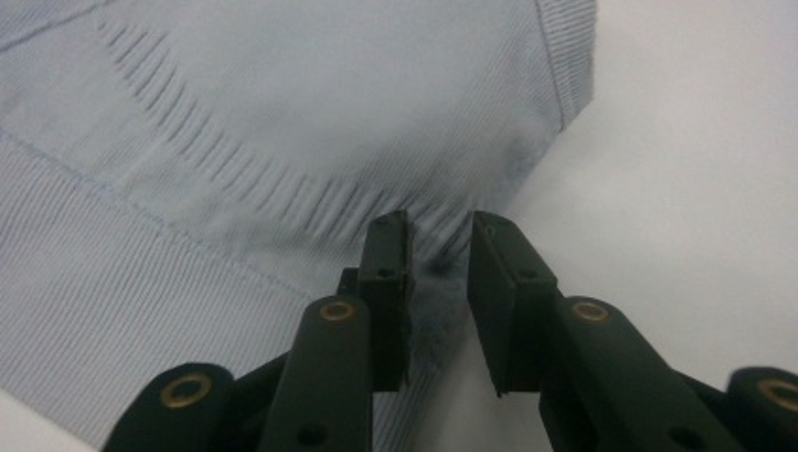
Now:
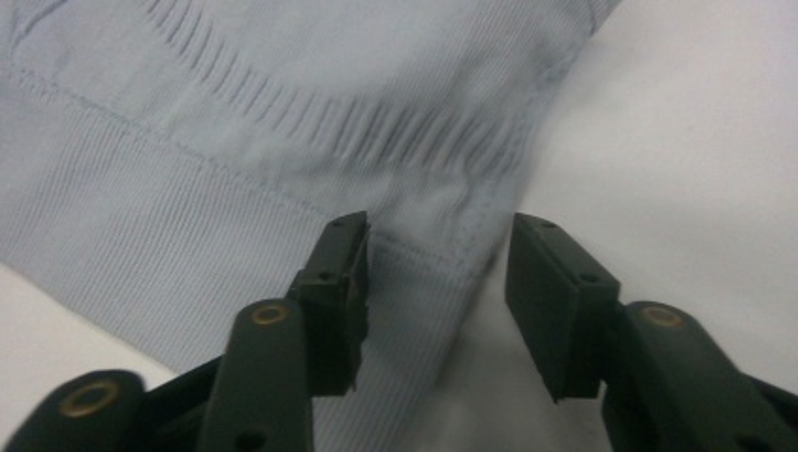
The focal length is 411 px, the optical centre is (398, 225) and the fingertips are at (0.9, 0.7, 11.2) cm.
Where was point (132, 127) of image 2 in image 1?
[85, 182]
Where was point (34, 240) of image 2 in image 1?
out of view
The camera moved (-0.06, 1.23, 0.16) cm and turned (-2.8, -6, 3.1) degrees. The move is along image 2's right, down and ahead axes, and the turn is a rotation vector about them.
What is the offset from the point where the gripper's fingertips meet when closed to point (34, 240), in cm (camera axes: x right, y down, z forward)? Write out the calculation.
Same point in image 1: out of view, so can't triangulate
Estimated depth ≈ 12.5 cm
Right of the camera = (x − centre x) × depth ÷ focal length = (34 − 398) × 12.5 ÷ 411 = -11.1 cm
Down from the camera = (y − centre y) × depth ÷ focal length = (240 − 225) × 12.5 ÷ 411 = 0.5 cm
Offset = (right, down, depth) − fingertips = (-11.1, 0.5, 12.5) − (0.9, 0.7, 11.2) = (-12.0, -0.2, 1.3) cm
Is that point where the fingertips would close? no
